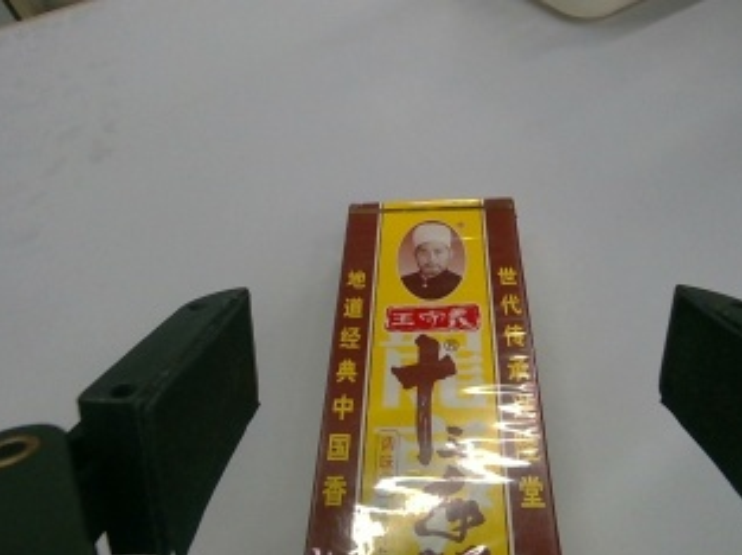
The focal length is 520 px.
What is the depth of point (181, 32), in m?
0.32
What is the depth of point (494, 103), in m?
0.25
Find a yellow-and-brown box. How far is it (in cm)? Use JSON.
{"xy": [432, 499], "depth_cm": 12.2}
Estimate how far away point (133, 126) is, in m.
0.26
